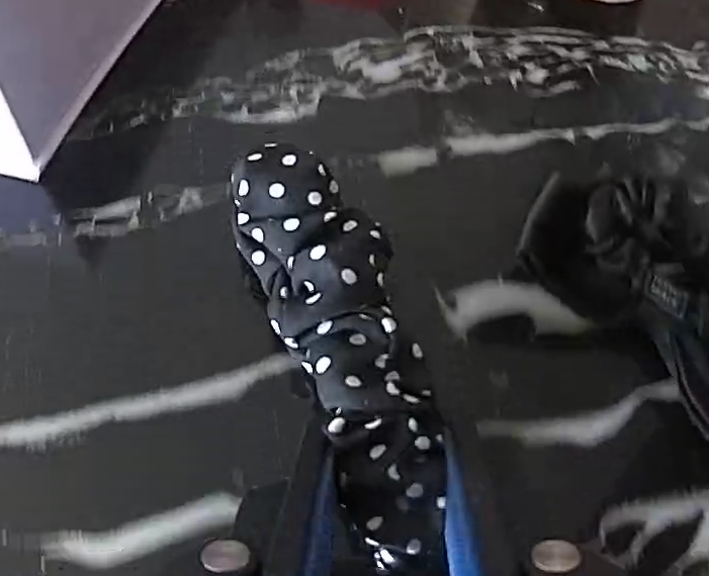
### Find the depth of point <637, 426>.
5.5 inches or so.

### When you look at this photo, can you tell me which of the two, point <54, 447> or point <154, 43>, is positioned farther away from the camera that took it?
Point <154, 43>, by depth.

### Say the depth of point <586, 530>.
Approximately 5.0 inches.

